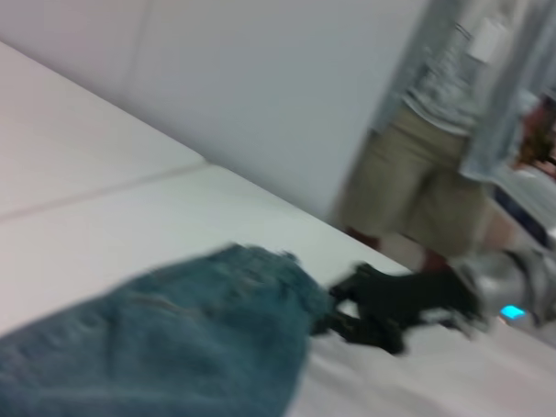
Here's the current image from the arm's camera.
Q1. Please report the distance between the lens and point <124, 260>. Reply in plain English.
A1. Roughly 0.516 m from the viewpoint.

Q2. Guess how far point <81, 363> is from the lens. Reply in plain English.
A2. Depth: 0.347 m.

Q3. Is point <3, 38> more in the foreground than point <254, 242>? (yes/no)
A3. no

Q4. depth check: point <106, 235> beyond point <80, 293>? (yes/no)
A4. yes

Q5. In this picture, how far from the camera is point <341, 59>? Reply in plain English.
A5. Around 0.799 m.

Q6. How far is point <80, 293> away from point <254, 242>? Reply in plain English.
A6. That's roughly 0.251 m.

